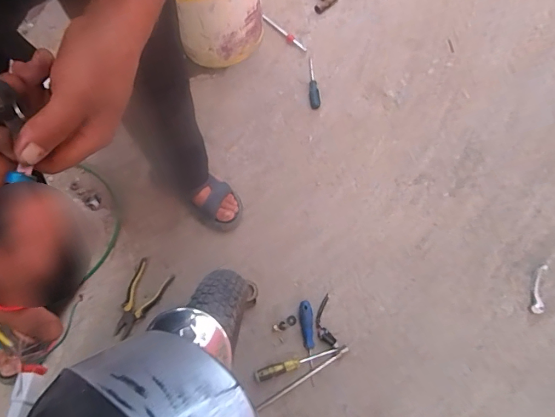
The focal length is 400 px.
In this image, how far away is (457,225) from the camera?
106.9 centimetres

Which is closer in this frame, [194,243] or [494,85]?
[194,243]

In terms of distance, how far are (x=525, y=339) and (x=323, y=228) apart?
0.497 meters

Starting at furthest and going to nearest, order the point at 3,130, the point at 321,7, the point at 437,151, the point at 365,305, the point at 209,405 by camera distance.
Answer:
1. the point at 321,7
2. the point at 437,151
3. the point at 365,305
4. the point at 3,130
5. the point at 209,405

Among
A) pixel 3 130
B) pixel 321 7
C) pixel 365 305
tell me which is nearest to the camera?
pixel 3 130

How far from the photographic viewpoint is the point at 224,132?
1.171 metres

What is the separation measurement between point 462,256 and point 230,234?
22.47 inches

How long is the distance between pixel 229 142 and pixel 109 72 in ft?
2.947

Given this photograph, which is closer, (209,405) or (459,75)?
(209,405)

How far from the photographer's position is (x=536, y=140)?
3.798 feet

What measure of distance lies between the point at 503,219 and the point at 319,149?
0.488 m

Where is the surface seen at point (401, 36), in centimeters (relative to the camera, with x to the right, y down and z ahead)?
(38.4, -54.4, 130.2)

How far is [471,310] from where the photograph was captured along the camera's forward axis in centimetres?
100.1

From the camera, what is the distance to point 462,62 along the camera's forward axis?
1.249 meters

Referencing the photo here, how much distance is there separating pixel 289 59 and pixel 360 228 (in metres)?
0.596

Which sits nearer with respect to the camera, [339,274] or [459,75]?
[339,274]

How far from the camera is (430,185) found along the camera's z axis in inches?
43.69

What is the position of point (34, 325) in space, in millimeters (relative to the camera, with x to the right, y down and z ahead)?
(-170, 82, 264)

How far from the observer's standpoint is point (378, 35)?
4.267ft

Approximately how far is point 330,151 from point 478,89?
0.468 meters

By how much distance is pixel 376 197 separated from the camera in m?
1.096

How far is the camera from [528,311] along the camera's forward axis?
3.266ft

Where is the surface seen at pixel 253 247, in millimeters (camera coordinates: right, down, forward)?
(-67, 102, 1059)
